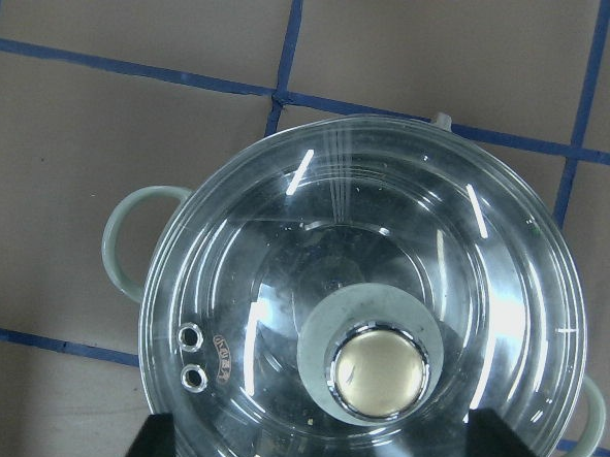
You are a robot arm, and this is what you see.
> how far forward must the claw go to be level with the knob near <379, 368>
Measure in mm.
Approximately 43 millimetres.
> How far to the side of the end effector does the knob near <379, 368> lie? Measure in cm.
Just about 2.9 centimetres right.
